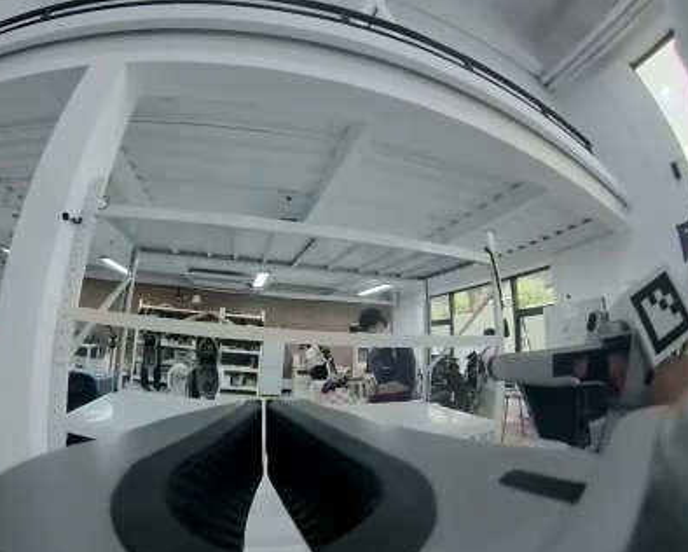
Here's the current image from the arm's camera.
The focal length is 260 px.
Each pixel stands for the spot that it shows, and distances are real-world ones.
Say how far pixel (332, 268) is from pixel (467, 219). A rough figure will do.
Estimated: 2.5 meters.
I'm trying to figure out how much farther back pixel (407, 201) is than pixel (35, 123). Any idea? A rough figure will do.
Just about 2.0 meters.
What is the depth value of pixel (332, 268)? A rough figure will do.
It's about 1.7 meters away.
What's the depth of pixel (467, 219) in this frame? A rough figure will do.
Its depth is about 3.4 meters.
distance from pixel (407, 201) to pixel (259, 56)? A rough figure will do.
My estimate is 2.3 meters.
Which is closer: pixel (259, 56), pixel (348, 98)?
Pixel (259, 56), it seems.
What's the depth to pixel (311, 205)? A rough figure will do.
2.7 meters.
